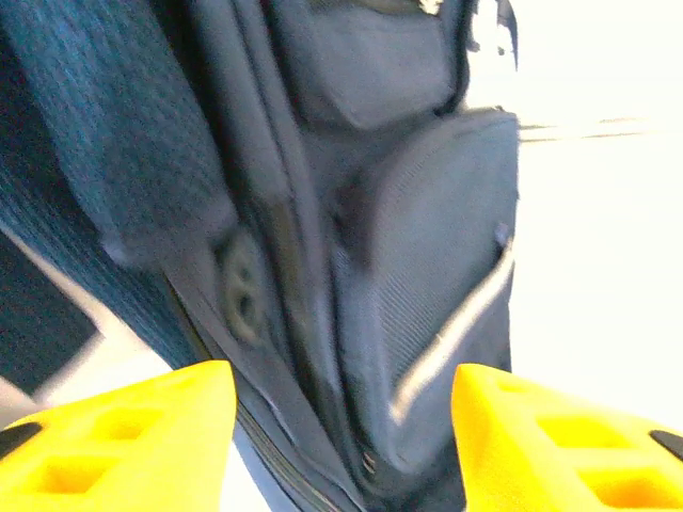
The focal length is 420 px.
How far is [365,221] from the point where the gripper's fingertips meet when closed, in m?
0.067

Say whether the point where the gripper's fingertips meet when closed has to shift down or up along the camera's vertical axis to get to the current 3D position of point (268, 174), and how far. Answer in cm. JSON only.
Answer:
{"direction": "up", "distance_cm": 5.0}

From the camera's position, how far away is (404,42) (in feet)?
0.556

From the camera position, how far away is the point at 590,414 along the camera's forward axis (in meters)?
0.069

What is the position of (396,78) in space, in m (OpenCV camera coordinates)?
(0.022, -0.069, 0.164)

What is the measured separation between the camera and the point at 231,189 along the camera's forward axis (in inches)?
4.14

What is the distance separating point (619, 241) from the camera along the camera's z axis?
548 mm

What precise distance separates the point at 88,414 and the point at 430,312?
158mm

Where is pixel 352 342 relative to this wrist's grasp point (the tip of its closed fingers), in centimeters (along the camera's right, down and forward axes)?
(0.4, 0.3, 5.8)

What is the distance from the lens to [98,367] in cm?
13.3

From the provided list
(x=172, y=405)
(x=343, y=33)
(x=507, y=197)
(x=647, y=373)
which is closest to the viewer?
(x=172, y=405)

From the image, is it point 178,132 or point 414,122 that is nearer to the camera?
point 178,132

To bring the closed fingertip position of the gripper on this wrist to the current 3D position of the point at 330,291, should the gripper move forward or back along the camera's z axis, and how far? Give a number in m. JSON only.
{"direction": "forward", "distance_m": 0.050}

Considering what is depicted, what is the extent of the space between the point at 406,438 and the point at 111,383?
0.121 meters

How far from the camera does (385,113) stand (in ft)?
0.525

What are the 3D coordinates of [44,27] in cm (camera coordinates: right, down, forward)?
(-5.2, -4.0, 7.3)

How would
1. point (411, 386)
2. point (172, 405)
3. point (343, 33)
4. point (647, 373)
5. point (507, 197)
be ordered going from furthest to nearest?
point (647, 373) > point (507, 197) > point (411, 386) > point (343, 33) > point (172, 405)

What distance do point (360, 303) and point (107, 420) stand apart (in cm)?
9.2

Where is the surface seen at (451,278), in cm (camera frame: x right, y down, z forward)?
(6.0, 1.3, 22.3)

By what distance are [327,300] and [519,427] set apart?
85 mm

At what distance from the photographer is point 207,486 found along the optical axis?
7.8 cm

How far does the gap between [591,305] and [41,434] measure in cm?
61.2

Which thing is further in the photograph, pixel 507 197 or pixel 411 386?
pixel 507 197

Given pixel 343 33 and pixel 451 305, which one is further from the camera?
pixel 451 305

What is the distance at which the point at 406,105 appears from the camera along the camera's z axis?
0.566 feet

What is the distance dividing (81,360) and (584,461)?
0.134 m

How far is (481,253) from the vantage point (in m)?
0.266
